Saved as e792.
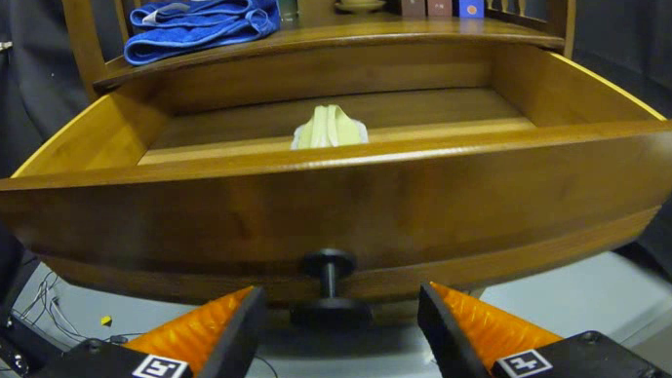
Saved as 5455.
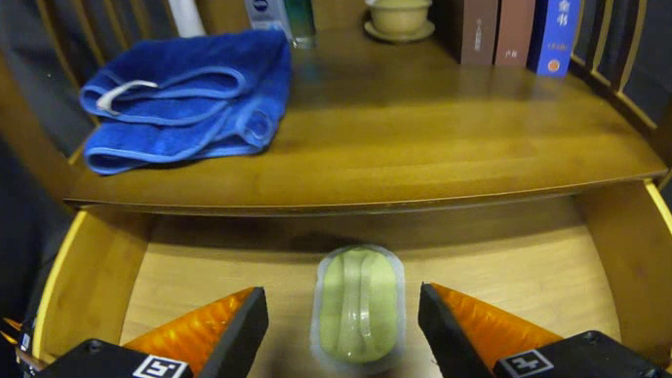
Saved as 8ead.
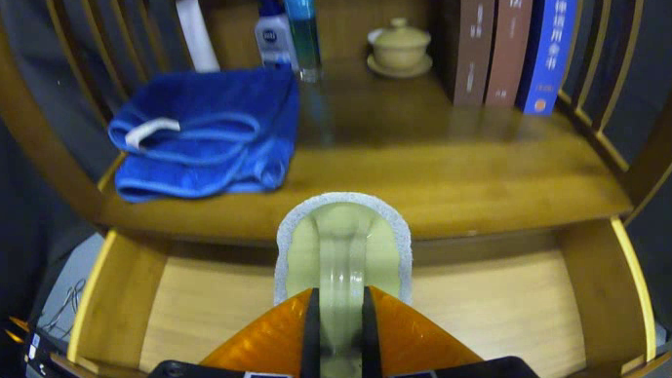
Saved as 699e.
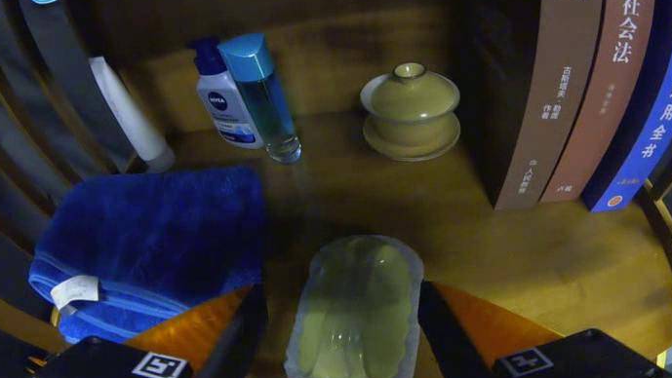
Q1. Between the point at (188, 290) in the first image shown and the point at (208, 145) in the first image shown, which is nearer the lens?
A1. the point at (188, 290) in the first image shown

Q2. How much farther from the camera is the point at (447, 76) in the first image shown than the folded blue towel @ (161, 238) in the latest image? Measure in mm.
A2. 209 mm

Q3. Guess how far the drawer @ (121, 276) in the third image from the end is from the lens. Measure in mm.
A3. 261 mm

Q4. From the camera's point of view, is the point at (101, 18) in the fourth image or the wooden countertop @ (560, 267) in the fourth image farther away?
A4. the point at (101, 18) in the fourth image

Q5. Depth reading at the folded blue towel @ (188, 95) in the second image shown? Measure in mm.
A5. 221 mm

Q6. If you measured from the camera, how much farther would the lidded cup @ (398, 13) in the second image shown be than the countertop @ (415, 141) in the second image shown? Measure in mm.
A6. 82 mm

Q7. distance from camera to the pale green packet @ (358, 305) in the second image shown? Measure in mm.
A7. 232 mm

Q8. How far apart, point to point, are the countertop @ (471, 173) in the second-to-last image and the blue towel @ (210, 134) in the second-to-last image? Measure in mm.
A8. 235 mm

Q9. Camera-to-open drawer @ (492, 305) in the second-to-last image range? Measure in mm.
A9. 280 mm

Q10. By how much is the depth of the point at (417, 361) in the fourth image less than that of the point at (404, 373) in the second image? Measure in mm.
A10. 45 mm

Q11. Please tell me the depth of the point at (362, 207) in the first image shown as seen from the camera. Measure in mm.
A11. 129 mm

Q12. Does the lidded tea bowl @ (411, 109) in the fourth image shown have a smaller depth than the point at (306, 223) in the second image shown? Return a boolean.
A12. true

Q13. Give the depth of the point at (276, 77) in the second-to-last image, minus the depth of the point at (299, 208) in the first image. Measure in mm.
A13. 190 mm

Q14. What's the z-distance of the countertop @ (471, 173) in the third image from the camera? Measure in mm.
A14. 262 mm

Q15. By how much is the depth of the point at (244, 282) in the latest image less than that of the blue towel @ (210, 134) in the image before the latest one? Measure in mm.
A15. 67 mm

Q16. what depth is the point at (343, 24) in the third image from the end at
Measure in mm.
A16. 402 mm

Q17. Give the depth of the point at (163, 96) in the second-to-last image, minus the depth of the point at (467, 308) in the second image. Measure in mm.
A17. 173 mm

